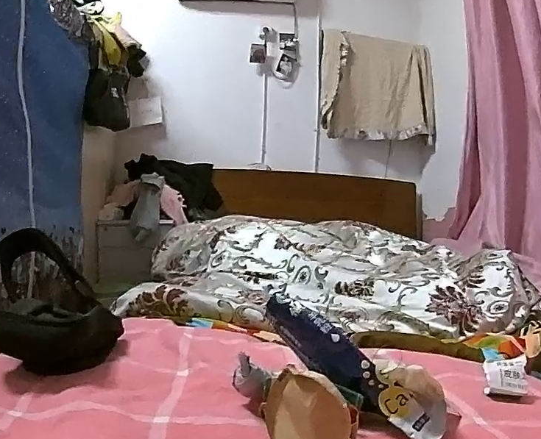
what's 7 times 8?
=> it's 56
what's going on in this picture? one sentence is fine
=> it's a messy bedroom with a few packages and a black strapped item on a pink checked cover, and a bed with a floral quilt and wooden headboard behind.
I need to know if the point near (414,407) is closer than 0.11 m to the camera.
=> Nope
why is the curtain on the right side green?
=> it's not green, the curtain on the right is pink.
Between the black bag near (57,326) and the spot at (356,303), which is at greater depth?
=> spot at (356,303)
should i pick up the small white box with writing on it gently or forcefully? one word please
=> gently
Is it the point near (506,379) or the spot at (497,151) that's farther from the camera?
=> spot at (497,151)
